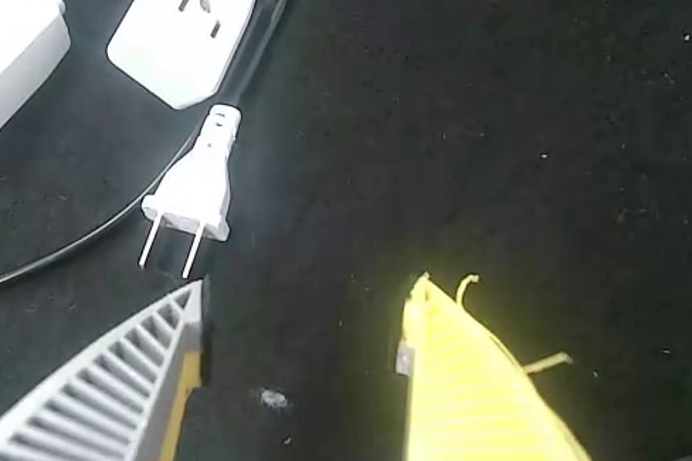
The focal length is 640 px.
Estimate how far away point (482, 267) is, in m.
0.179
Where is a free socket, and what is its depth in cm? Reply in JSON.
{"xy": [183, 14], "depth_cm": 18.4}
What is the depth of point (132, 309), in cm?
17.8
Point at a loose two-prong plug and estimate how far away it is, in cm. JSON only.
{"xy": [187, 196], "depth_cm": 17.6}
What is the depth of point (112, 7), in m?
0.218
